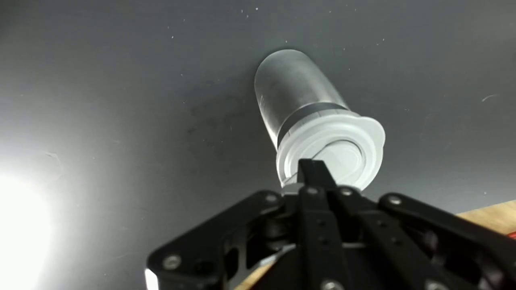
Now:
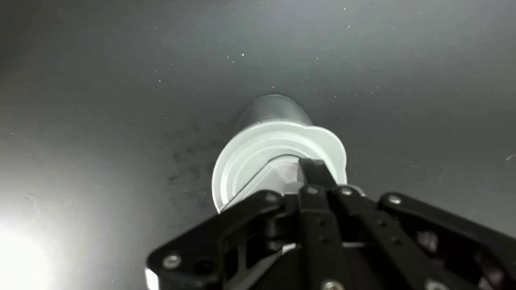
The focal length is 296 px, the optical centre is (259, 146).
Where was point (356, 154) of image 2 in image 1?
[359, 102]
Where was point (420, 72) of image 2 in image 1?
[424, 24]
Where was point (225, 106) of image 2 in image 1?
[239, 61]
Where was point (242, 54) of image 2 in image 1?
[256, 9]
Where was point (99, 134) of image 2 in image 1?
[114, 93]
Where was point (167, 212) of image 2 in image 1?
[187, 161]
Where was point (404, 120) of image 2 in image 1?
[404, 70]
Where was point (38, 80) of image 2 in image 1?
[40, 39]
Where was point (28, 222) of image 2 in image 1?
[53, 178]
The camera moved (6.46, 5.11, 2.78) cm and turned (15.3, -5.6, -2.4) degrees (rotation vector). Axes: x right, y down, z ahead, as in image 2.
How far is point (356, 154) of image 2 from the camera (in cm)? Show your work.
In image 1: (359, 102)
Lens distortion: small
Without the rotation = (359, 102) rotated by (-15.3, 5.6, 2.4) degrees = (392, 186)
Disparity in x = 392 − 356 = 36 px
Pixels from centre = 392 − 259 = 133 px
Depth = (focal length × move right − pixels from centre × move ahead) / disparity = (296 × 6.46 − 133 × 2.78) / 36 = (1912.16 − 369.74) / 36 = 1542.42 / 36 = 42.8 cm
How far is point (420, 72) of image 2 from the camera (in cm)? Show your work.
In image 1: (424, 24)
Lens distortion: small
Without the rotation = (424, 24) rotated by (-15.3, 5.6, 2.4) degrees = (454, 112)
Disparity in y = 112 − 72 = 40 px
Pixels from centre = 112 − 146 = -34 px
Depth = (focal length × move down − pixels from centre × move ahead) / disparity = (296 × 5.11 − (-34) × 2.78) / 40 = (1512.56 − (-94.52)) / 40 = 1607.08 / 40 = 40.2 cm
